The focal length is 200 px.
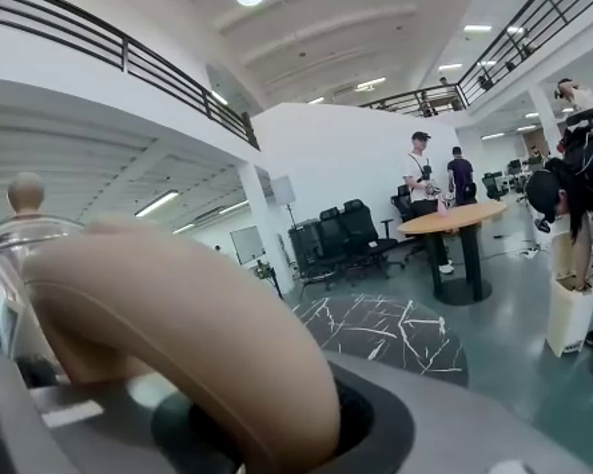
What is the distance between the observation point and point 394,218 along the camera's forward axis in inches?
143.77

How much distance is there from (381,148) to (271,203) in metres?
3.233

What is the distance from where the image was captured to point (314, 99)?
24.414 feet

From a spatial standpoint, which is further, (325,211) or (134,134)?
(325,211)

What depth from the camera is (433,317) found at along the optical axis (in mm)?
486

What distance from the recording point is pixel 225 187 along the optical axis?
499.0cm

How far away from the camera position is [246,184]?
11.177 feet

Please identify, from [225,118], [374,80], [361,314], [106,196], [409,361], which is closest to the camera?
[409,361]

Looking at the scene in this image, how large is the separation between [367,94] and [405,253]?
7.409 meters

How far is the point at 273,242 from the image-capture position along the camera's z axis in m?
3.354

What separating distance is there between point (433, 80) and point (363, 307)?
8889 millimetres

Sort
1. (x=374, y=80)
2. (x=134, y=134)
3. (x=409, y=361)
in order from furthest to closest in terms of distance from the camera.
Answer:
(x=374, y=80) > (x=134, y=134) > (x=409, y=361)

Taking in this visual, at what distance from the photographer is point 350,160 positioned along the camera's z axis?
3.785 metres

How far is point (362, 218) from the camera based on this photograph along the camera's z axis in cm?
307.2

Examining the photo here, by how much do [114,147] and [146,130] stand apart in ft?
2.339

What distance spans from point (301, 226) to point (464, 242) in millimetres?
2374

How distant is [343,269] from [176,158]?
122.76 inches

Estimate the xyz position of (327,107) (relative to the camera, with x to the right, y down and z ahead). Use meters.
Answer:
(0.652, -2.672, 3.779)

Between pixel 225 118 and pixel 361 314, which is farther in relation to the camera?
pixel 225 118

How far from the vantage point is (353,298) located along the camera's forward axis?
31.45 inches

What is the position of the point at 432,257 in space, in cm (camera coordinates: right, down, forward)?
(126.6, 17.5, 168.3)

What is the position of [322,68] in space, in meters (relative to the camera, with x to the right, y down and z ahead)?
(0.941, -5.949, 6.005)
